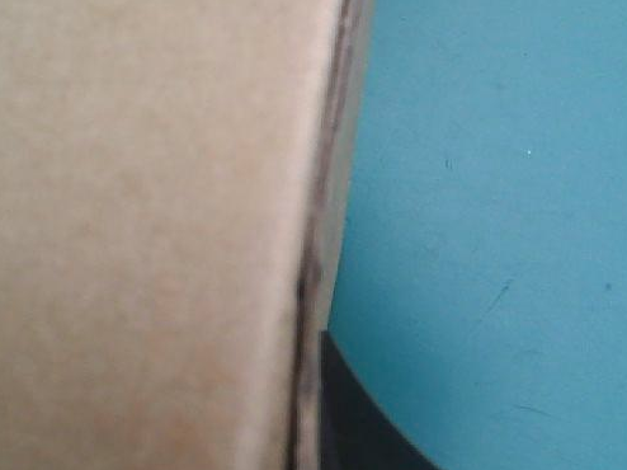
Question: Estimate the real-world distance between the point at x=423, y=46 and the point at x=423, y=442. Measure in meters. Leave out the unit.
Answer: 0.158

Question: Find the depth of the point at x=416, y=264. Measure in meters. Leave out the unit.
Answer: 0.253

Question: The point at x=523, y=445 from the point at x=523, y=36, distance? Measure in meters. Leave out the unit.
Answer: 0.160

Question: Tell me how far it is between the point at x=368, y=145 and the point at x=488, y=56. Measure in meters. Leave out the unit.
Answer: 0.060

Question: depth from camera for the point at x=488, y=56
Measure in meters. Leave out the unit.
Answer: 0.260

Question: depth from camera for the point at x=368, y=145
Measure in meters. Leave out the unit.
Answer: 0.260

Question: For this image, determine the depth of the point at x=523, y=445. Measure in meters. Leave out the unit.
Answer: 0.243

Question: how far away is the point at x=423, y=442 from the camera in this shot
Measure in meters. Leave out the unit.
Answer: 0.246

